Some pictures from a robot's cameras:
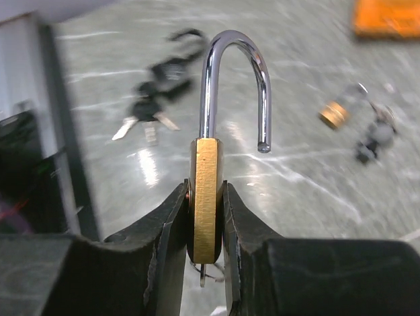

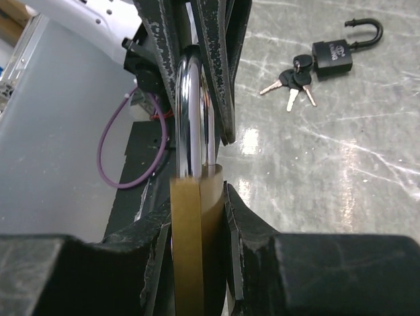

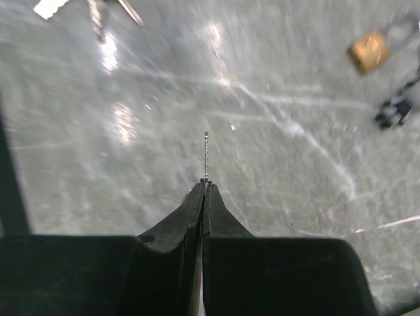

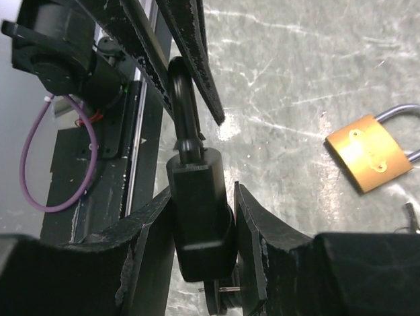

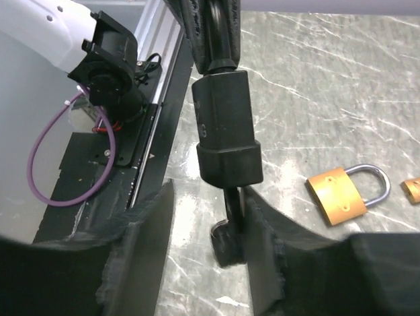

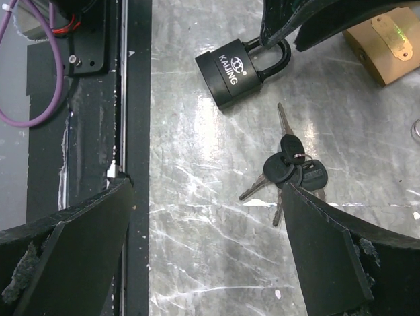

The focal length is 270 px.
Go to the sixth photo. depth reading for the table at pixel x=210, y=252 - 27 cm
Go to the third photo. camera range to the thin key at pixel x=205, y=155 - 25 cm
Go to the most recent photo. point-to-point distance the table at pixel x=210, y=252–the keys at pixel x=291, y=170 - 12 cm
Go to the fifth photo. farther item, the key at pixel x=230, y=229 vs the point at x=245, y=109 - the key at pixel x=230, y=229
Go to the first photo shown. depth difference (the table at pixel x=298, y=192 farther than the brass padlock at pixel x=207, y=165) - 22 cm
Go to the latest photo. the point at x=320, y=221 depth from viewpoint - 9 cm
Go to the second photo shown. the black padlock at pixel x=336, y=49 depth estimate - 38 cm
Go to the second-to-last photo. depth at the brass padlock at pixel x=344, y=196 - 33 cm
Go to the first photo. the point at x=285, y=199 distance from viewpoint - 33 cm
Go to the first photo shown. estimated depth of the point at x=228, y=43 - 13 cm
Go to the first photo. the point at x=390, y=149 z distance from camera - 33 cm
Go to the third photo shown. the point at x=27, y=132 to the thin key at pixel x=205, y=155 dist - 16 cm
